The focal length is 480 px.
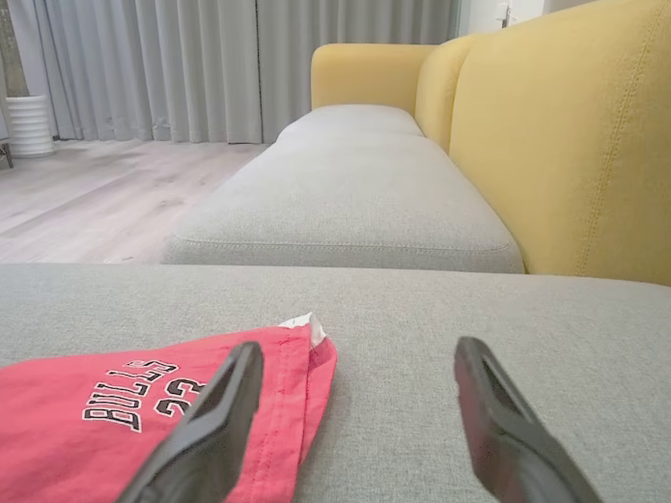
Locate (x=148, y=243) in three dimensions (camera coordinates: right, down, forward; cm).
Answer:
(-65.4, -2.3, 170.1)

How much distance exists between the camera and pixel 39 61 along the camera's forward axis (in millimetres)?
3680

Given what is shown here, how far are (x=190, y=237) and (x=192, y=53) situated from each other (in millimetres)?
3467

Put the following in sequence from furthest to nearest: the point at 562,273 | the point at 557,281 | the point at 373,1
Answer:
the point at 373,1 > the point at 562,273 > the point at 557,281

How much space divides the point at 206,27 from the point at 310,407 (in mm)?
3956

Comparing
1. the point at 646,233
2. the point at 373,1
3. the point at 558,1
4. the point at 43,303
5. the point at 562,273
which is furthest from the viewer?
the point at 373,1

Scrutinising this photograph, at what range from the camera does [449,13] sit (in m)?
3.61

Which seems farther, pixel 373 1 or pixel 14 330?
pixel 373 1

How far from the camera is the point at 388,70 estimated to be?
2866 mm

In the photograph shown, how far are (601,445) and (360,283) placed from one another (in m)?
0.25

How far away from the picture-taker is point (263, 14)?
12.051 ft

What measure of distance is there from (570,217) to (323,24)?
135.91 inches

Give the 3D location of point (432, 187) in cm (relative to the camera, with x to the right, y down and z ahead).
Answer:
(18.5, -12.0, 92.5)

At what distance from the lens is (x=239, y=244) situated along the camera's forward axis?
2.331 feet

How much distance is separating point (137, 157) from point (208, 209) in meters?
2.78

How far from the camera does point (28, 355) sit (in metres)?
0.33

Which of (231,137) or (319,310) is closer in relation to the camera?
(319,310)

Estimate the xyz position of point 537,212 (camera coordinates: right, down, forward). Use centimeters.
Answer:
(30.7, -5.8, 72.6)

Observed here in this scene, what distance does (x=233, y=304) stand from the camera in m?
0.40

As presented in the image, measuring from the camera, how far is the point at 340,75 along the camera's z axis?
295.1 cm

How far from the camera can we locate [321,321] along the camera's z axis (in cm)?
36.8

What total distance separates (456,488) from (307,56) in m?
3.87

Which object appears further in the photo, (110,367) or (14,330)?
(14,330)
